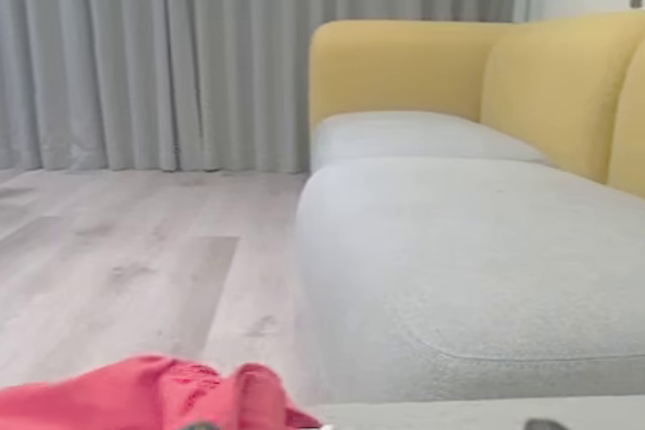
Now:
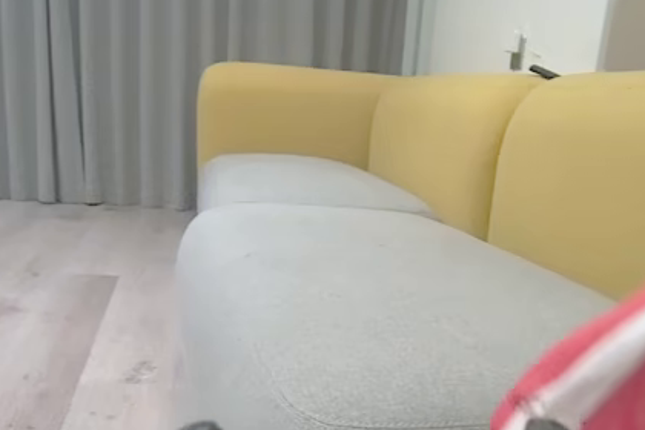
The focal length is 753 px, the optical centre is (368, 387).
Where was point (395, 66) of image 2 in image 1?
[507, 14]
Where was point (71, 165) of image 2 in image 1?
[190, 133]
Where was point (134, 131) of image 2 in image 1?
[247, 96]
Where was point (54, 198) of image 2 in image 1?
[175, 167]
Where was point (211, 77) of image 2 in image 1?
[321, 37]
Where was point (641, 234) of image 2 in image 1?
out of view
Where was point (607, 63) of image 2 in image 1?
out of view
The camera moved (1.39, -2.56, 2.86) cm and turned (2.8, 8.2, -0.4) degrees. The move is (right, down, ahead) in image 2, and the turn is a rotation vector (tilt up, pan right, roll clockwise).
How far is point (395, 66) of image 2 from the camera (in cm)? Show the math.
In image 1: (507, 14)
Lens distortion: small
Without the rotation = (507, 14) rotated by (-2.8, -8.2, 0.4) degrees = (398, 65)
Shift in x = 398 - 395 = 3 px, too small to triangulate
Depth ≈ 352.7 cm
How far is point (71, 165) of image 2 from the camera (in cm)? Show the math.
In image 1: (190, 133)
Lens distortion: small
Without the rotation = (190, 133) rotated by (-2.8, -8.2, 0.4) degrees = (77, 161)
Shift in x = 77 - 71 = 6 px, too small to triangulate
Depth ≈ 337.7 cm
